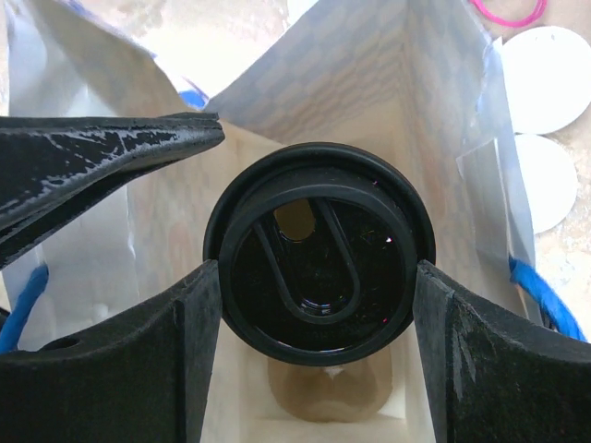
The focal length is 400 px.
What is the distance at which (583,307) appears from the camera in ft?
1.15

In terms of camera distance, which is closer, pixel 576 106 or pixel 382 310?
pixel 382 310

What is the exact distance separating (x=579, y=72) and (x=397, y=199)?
0.29 meters

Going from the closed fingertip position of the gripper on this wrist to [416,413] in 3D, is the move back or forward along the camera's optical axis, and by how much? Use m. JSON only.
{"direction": "forward", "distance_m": 0.216}

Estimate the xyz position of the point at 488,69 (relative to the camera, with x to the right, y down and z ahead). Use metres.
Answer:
(0.056, -0.044, 0.112)

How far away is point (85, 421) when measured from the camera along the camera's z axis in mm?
64

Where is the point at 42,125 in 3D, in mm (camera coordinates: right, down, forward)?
(-44, -17, 74)

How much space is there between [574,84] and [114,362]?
393 millimetres

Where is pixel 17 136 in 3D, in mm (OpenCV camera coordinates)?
(-45, -14, 68)

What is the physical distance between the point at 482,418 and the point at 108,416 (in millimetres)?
72

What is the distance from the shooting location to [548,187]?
0.34 meters

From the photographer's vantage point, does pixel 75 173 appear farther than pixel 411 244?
No

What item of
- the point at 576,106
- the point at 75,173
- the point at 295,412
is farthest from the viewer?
the point at 295,412

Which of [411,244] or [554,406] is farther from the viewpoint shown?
[411,244]

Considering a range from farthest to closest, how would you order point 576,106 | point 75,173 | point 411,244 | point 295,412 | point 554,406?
point 295,412
point 576,106
point 411,244
point 75,173
point 554,406

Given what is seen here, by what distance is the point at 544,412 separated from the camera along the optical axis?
5.8cm

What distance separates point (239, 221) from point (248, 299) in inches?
1.27

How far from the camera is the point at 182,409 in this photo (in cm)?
10.4

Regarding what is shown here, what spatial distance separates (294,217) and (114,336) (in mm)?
75

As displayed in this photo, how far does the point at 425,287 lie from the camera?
126 mm

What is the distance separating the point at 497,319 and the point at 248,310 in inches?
3.57

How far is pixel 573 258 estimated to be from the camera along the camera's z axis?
35.1 centimetres

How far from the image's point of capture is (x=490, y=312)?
9.1 cm

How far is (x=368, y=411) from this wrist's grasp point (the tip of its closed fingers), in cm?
28.1

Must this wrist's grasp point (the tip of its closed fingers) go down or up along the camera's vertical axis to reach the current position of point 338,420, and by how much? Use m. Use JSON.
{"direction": "down", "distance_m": 0.171}

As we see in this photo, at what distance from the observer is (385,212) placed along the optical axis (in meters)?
0.13

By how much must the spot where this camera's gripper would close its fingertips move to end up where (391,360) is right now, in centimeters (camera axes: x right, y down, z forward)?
(8.2, 11.3, 22.0)
